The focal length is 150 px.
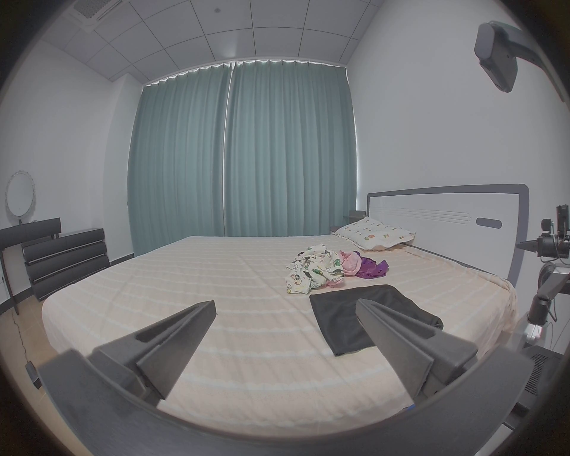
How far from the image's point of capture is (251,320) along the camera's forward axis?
0.384 m

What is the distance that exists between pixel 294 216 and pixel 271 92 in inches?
66.34

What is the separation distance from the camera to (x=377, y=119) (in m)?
1.252

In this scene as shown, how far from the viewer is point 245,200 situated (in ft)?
5.949

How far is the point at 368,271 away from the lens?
0.619m

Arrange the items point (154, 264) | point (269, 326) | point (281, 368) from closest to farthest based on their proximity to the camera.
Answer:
point (281, 368) → point (269, 326) → point (154, 264)

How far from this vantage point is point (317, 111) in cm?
169.0

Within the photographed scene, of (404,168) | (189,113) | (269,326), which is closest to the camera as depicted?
(269,326)

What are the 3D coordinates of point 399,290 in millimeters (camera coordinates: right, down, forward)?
(441, 239, 481)

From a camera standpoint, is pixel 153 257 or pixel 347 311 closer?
pixel 347 311

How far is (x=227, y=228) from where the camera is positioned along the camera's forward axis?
1.850 metres

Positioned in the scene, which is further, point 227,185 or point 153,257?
point 227,185

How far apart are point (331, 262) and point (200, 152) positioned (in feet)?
6.461

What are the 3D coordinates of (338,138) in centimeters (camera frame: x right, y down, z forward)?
(70.3, -116.7, 176.7)

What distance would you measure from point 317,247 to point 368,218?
42.42 inches

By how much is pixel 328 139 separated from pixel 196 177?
68.51 inches

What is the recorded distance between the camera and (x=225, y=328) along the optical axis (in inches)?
13.53

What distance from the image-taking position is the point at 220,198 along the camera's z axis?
177.7cm

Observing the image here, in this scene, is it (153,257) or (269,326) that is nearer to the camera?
(269,326)

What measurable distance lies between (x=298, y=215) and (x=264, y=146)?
94.0 cm

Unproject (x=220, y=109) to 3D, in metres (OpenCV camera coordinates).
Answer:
(-0.827, -1.527, 1.594)

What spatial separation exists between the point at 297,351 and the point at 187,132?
2.401 metres

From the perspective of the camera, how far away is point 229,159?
172.1 cm
